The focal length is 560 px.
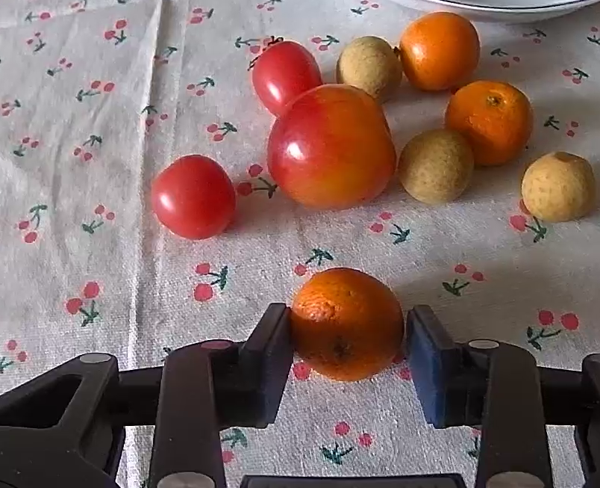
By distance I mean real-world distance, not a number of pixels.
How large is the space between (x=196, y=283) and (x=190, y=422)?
104 mm

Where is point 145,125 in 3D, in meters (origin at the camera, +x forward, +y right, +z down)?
(0.220, -0.064, -0.048)

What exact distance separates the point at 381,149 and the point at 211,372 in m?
0.098

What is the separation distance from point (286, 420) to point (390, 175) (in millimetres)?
82

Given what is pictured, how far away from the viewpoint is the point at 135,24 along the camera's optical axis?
0.258 metres

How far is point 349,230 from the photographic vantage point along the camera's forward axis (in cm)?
18.5

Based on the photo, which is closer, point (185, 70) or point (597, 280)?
point (597, 280)

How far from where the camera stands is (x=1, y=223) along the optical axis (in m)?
0.200

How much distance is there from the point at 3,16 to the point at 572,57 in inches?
12.25

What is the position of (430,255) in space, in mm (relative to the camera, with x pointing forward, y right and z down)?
(177, 42, 4)

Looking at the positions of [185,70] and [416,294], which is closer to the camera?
[416,294]

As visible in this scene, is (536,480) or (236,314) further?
(236,314)

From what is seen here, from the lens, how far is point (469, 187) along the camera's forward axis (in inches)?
7.44

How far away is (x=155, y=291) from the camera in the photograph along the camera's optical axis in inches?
7.10

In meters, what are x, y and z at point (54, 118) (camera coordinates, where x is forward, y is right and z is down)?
(0.229, -0.111, -0.054)

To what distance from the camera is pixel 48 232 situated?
0.196 meters

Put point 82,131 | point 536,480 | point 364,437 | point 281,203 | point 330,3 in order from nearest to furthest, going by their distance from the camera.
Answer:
point 536,480, point 364,437, point 281,203, point 82,131, point 330,3

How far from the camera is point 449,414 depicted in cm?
10.4

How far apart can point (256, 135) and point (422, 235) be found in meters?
0.075

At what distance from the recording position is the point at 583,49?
0.726 feet

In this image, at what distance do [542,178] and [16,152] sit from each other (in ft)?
0.688

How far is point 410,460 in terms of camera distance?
0.477ft

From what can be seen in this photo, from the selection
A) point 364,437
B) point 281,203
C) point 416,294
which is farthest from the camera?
point 281,203
